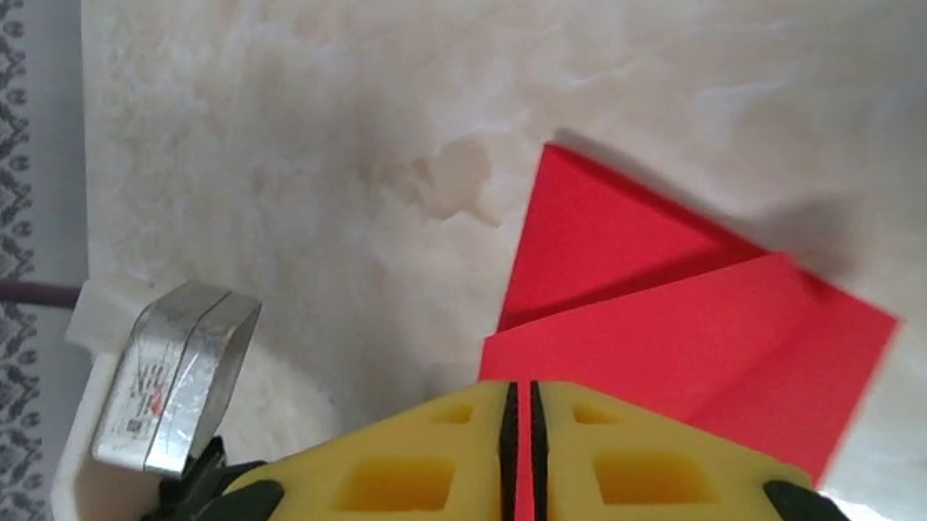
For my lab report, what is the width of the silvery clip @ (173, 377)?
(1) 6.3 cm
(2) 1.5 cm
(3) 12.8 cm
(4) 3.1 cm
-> (4)
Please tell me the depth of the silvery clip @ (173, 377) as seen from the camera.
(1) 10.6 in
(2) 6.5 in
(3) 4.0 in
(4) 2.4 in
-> (2)
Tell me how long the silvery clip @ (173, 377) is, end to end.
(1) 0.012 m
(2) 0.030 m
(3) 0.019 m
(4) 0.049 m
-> (4)
